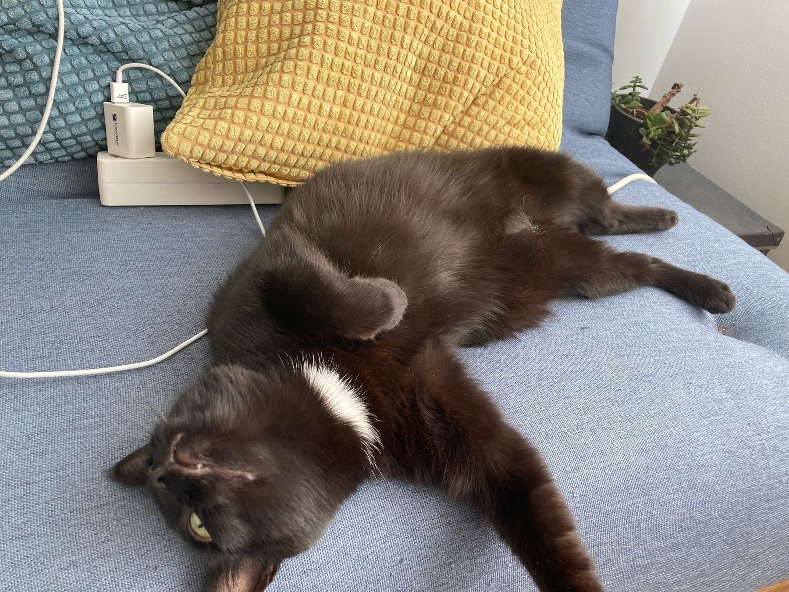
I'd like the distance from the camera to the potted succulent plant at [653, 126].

75.7 cm

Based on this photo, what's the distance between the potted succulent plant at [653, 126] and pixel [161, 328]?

65.8 cm

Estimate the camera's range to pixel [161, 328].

42.4 cm

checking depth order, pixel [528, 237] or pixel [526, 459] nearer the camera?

Pixel [526, 459]

